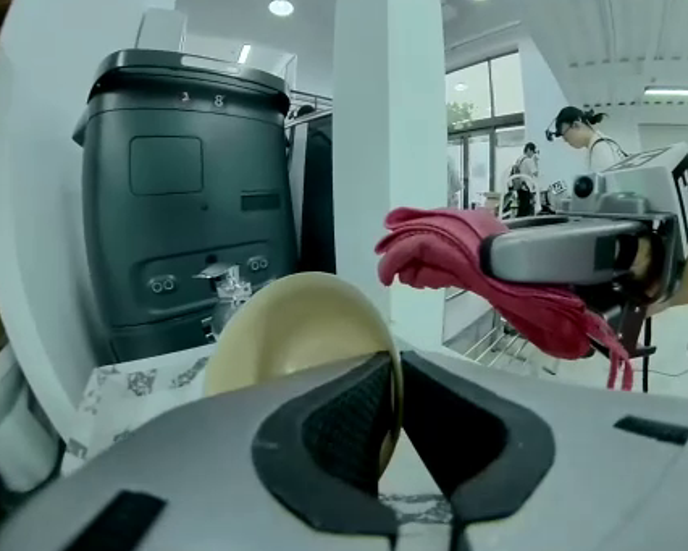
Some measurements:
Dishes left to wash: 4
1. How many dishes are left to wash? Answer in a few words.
4 dishes
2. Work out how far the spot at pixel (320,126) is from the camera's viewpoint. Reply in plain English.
Along the camera's viewing axis, the spot at pixel (320,126) is 79.8 cm out.
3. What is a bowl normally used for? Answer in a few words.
Holding food or liquids
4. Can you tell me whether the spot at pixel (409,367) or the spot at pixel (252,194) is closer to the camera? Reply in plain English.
Between the spot at pixel (409,367) and the spot at pixel (252,194), the one closer to the camera is the spot at pixel (409,367).
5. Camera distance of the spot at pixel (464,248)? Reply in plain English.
The camera is separated from the spot at pixel (464,248) by 11.3 cm.
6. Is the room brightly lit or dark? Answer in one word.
Bright
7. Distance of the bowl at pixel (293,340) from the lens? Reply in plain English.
As far as I can tell, the bowl at pixel (293,340) is 14.2 cm from the camera.
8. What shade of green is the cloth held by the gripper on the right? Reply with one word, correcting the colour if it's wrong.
Red
